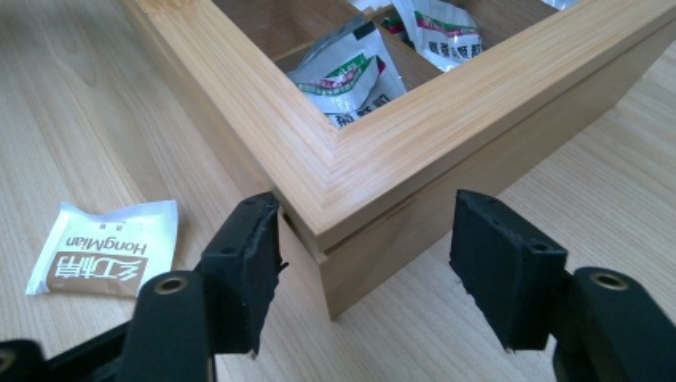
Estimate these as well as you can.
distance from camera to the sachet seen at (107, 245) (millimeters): 170
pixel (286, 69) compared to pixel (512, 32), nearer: pixel (286, 69)
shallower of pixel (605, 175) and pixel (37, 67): pixel (605, 175)
